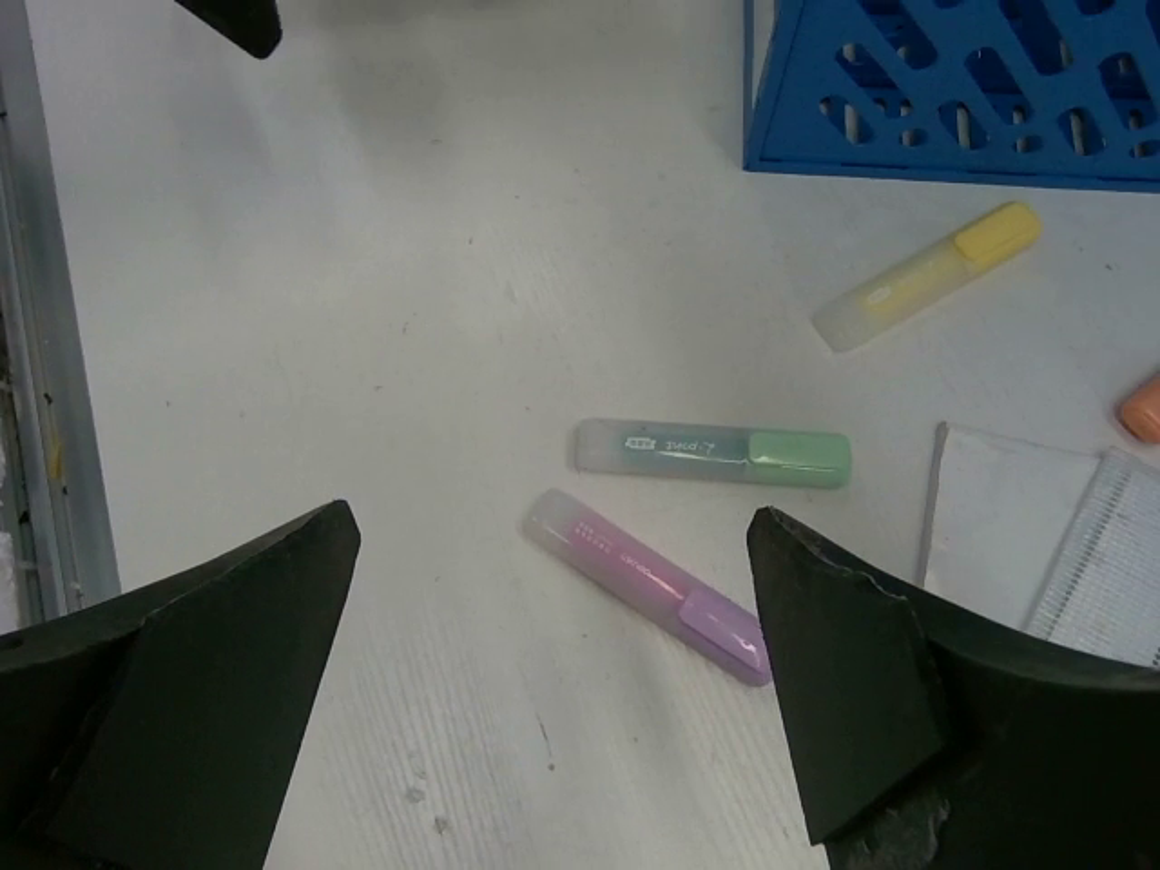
Which way could the green-capped highlighter at 771,457 slide in the image and risk hitting the purple highlighter at 566,526, left or right?

Left.

In standard image pixel coordinates, would the check x(the green-capped highlighter at 771,457) < x(the purple highlighter at 566,526) pass?

No.

